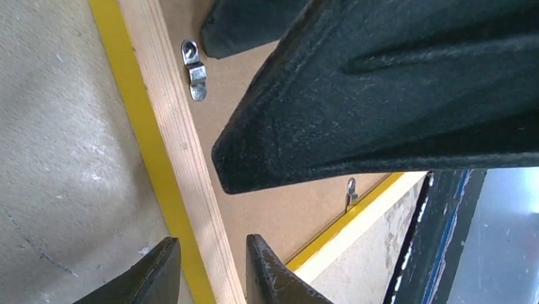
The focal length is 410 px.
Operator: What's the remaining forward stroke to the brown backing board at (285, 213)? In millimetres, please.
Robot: 46
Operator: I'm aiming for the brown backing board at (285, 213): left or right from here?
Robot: right
